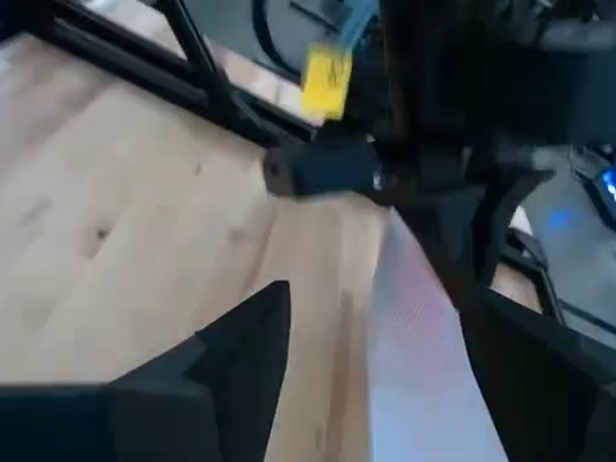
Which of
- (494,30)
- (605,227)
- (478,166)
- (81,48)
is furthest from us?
(605,227)

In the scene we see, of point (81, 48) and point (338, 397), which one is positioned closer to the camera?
point (338, 397)

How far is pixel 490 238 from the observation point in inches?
7.62

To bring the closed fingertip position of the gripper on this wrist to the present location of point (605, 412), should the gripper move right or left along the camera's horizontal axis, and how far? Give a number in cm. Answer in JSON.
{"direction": "right", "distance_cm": 2.2}

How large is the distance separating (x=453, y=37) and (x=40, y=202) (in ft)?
1.108

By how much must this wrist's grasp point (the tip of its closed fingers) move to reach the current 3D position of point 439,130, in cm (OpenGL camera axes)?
(3.6, 6.0, -5.9)

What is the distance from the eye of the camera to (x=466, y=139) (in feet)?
0.550

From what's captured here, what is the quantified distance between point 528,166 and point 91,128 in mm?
398

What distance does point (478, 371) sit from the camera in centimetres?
9.3

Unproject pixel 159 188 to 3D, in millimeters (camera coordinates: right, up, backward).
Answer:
(-142, 42, -411)

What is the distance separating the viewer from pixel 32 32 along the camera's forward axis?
0.463 meters

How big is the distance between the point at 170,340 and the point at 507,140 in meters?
0.278

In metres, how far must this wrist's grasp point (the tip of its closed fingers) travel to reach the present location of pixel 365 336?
0.314

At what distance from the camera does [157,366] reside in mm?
64

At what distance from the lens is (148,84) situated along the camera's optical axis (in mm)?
486

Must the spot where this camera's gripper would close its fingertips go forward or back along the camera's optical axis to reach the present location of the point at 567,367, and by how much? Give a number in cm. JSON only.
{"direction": "back", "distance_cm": 4.7}

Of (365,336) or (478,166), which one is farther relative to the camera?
(365,336)

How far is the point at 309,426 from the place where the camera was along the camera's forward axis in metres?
0.329

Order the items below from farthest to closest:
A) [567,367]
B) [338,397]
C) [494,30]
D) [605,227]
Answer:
[605,227]
[338,397]
[494,30]
[567,367]

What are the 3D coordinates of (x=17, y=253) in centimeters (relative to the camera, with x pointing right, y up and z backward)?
(-21.2, -1.6, -31.8)

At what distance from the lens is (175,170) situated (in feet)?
1.425

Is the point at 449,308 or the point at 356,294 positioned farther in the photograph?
the point at 356,294

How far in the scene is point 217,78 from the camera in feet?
1.552

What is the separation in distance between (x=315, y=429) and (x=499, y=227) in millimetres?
227

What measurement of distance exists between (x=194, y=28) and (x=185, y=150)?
131 millimetres

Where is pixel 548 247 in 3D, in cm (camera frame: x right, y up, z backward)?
(149.3, -9.9, -245.1)

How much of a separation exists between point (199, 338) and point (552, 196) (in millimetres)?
3449
